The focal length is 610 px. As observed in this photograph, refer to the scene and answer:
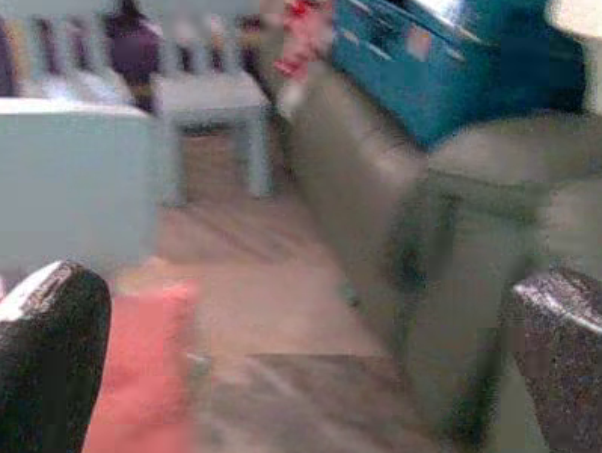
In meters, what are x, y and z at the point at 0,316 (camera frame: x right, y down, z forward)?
(-0.038, 0.011, 0.074)

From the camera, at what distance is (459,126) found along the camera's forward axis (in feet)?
3.031

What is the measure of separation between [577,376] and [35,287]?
2.96 inches

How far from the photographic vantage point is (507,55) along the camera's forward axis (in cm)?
87.7

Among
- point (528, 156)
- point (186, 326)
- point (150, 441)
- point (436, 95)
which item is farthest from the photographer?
point (436, 95)

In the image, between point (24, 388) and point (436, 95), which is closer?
point (24, 388)

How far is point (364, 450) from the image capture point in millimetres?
1046

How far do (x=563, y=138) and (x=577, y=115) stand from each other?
0.097m

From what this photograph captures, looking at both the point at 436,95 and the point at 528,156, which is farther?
the point at 436,95

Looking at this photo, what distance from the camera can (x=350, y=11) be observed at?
4.190 feet

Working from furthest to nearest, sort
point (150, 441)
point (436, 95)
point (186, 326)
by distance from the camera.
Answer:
point (436, 95)
point (186, 326)
point (150, 441)

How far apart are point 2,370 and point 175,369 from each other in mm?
544

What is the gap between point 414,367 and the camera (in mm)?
1054

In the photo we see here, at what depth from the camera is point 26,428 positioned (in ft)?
0.214

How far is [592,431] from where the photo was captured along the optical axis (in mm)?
81

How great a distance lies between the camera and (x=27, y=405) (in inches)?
2.59

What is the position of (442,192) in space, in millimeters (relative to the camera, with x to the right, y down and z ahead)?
(195, -46, 870)

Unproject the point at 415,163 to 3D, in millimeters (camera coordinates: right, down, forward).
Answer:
(175, -96, 970)

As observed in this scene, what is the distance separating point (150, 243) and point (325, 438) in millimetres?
551

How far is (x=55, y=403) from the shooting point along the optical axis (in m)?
0.074

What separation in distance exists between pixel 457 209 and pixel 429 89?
0.693 feet

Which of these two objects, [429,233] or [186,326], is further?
[429,233]

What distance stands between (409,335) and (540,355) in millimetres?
999
